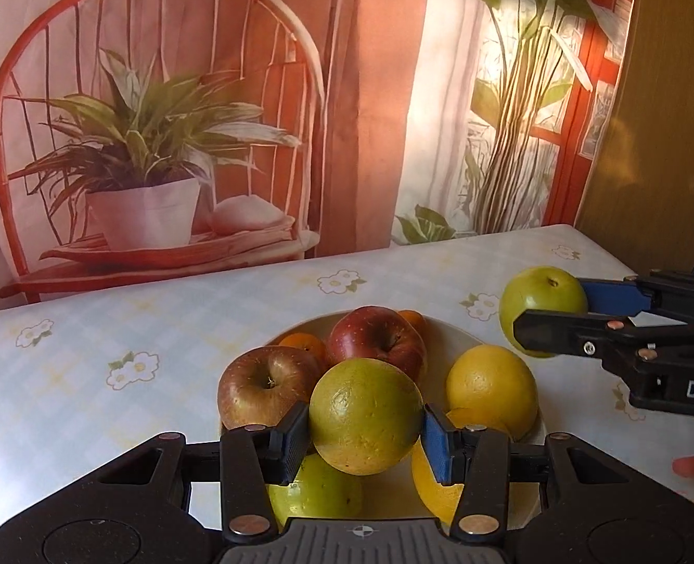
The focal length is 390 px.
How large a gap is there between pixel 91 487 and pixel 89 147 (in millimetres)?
411

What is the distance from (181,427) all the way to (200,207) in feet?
0.912

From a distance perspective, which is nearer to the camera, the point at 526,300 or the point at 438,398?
the point at 526,300

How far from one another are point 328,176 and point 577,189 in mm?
463

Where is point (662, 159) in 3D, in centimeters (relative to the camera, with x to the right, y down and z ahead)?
(56.6, -24.2, 51.1)

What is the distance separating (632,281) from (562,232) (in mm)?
386

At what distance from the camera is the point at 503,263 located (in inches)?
16.39

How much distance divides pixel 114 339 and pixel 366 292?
22.8cm

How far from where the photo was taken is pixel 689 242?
1.815 feet

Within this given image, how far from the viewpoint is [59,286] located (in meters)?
0.417

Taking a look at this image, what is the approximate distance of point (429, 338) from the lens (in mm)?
279

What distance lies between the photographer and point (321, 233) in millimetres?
515

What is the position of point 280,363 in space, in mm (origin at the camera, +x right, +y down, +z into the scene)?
(-35, 41, 196)

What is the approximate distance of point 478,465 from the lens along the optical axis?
7.8 centimetres

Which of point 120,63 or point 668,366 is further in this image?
point 120,63

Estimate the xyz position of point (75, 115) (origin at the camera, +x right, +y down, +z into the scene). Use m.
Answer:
(-0.290, -0.185, 0.314)

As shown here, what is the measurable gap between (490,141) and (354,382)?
19.34 inches

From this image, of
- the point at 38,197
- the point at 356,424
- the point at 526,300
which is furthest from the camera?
the point at 38,197

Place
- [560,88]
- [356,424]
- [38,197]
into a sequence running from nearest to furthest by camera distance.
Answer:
[356,424], [38,197], [560,88]

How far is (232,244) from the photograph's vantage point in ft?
1.528

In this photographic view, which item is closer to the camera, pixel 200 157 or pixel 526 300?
pixel 526 300

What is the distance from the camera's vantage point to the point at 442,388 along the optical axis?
10.09 inches

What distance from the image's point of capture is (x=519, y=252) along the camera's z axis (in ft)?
1.444
